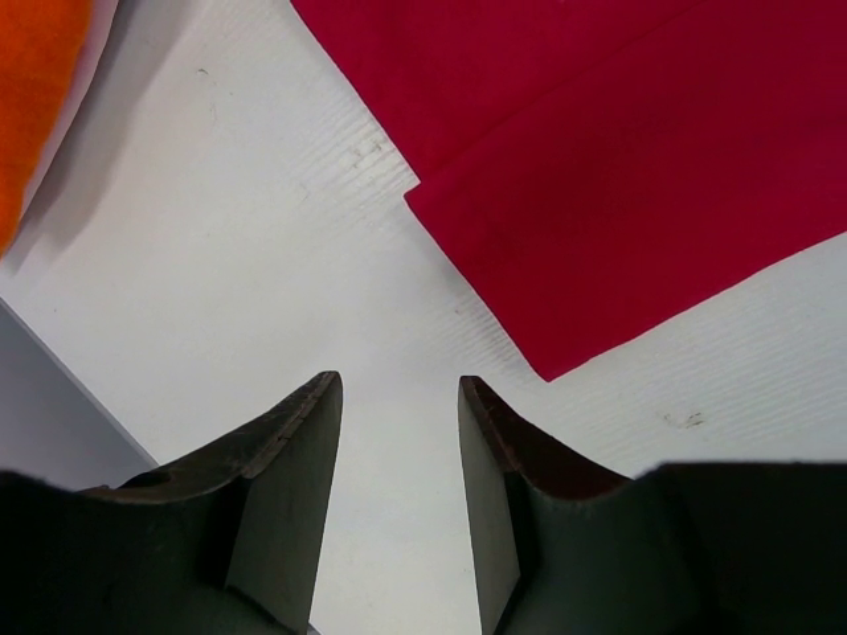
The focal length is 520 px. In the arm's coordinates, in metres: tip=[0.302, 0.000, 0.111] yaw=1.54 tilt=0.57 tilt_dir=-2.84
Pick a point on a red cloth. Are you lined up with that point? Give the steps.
Red cloth: at (618, 158)
Going straight down, the gripper lands at: (450, 293)
Offset right in the picture ≈ 0.064 m
Offset up in the picture ≈ 0.061 m
Picture right, in the arm's axes = (cos(yaw), sin(yaw)) = (cos(1.54), sin(1.54)) = (0.031, 1.000)
Picture up, in the arm's axes = (-sin(yaw), cos(yaw)) = (-1.000, 0.031)
Move = offset right × picture right + offset up × picture up = 0.064 × (0.031, 1.000) + 0.061 × (-1.000, 0.031) = (-0.059, 0.066) m
Target = tip + move = (0.302, 0.000) + (-0.059, 0.066) = (0.243, 0.066) m
Distance to move = √((-0.059)² + 0.066²) = 0.089 m
Lined up (within 0.02 m)? 0.089 ≥ 0.02, so no
